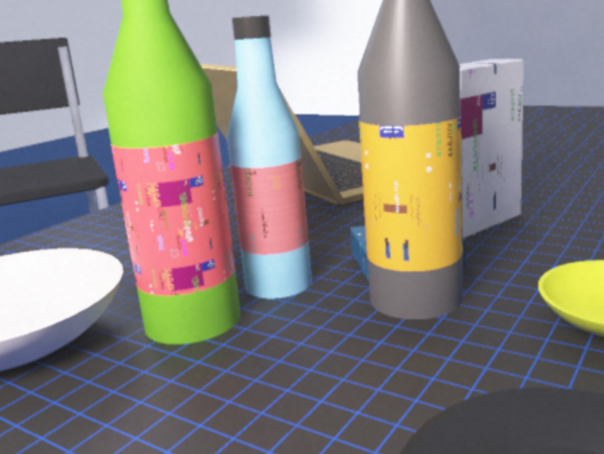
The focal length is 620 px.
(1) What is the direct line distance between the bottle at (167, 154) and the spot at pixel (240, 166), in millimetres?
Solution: 87 millimeters
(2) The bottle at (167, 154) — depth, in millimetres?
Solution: 426 millimeters
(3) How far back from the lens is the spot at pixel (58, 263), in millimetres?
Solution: 565 millimeters
